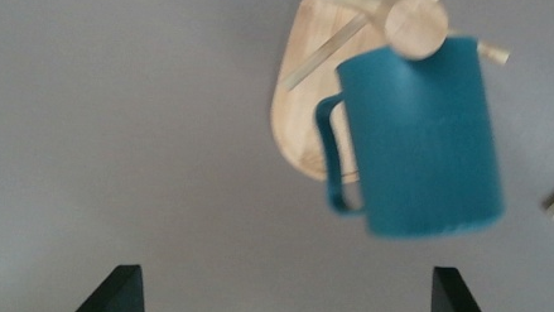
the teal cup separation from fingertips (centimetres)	11.2
